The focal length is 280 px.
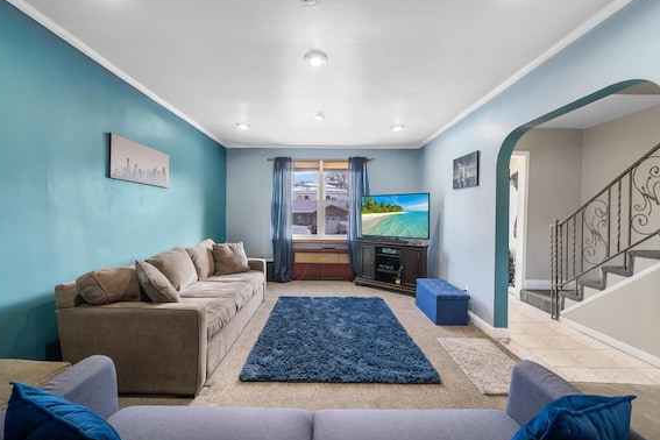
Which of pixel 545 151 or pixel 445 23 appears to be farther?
pixel 545 151

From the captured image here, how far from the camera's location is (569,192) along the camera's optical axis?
14.7ft

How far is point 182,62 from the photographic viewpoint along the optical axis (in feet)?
7.74

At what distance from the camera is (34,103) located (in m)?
1.82

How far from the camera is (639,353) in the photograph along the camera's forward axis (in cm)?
264

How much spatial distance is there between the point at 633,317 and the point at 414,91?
120 inches

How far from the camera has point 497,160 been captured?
9.64ft

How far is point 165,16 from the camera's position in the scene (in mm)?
1804

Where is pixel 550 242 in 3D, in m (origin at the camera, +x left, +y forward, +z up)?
(-3.41, 4.46, -0.36)

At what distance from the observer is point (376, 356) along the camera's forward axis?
248cm

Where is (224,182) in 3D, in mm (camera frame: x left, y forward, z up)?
(2017, 5334, 716)

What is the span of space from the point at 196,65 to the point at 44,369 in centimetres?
232

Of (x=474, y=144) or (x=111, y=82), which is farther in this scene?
(x=474, y=144)

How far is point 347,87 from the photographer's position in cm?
284

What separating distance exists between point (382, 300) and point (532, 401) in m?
3.00

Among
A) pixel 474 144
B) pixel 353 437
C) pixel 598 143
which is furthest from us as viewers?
pixel 598 143

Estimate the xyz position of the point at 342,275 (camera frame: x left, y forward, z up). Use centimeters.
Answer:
(-23, 531, -104)

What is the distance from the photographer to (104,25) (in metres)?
1.90

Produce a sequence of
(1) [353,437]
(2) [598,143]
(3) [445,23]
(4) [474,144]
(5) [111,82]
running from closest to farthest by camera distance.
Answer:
(1) [353,437]
(3) [445,23]
(5) [111,82]
(4) [474,144]
(2) [598,143]

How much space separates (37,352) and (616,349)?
4.86 metres

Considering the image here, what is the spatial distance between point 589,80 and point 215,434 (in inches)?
114

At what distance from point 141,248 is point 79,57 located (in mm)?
1711

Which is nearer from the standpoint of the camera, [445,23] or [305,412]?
[305,412]
